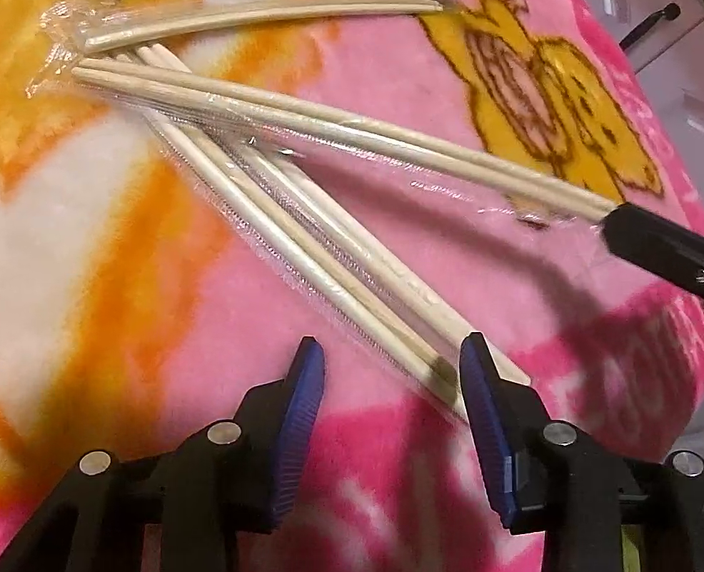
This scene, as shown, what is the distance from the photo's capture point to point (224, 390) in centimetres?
11.0

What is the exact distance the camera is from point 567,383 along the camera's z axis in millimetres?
161

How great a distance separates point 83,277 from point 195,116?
60 mm

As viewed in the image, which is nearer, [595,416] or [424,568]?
[424,568]

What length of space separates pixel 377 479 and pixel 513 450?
2.14 inches

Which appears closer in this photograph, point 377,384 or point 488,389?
point 488,389

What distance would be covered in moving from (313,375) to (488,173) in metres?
0.080

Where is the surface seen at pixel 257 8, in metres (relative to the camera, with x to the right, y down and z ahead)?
(-0.042, -0.113, 0.153)

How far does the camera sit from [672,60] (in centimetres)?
37.1

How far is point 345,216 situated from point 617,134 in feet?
0.837

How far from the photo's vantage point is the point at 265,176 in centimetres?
13.1

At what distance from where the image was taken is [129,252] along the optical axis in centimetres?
11.0

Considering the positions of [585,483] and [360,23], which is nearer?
[585,483]

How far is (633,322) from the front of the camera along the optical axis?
0.646ft

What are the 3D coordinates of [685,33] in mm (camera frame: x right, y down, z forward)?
(395, -294, 345)

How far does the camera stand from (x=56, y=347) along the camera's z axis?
0.093m

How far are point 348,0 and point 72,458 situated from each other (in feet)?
0.698

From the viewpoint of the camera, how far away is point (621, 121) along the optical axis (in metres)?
0.284

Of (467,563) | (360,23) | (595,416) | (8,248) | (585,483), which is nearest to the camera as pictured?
(585,483)

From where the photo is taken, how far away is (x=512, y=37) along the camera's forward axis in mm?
248

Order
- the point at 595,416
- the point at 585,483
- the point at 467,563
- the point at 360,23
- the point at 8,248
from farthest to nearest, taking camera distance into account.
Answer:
1. the point at 360,23
2. the point at 595,416
3. the point at 467,563
4. the point at 8,248
5. the point at 585,483

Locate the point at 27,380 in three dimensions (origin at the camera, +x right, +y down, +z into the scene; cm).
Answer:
(-8.2, 2.6, 8.7)

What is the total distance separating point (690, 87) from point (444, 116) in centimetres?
42.6
